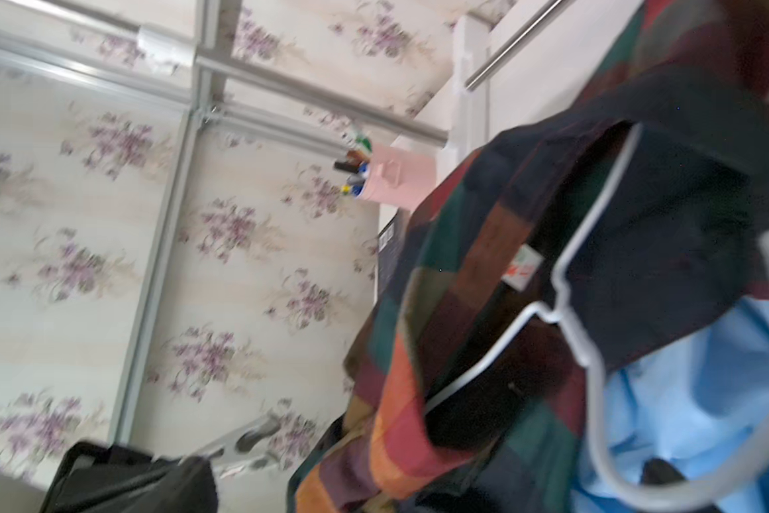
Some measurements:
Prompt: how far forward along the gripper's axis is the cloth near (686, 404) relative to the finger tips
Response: 0.070 meters

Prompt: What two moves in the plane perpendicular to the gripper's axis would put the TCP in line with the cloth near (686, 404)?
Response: 0.106 meters to the right / 0.051 meters down

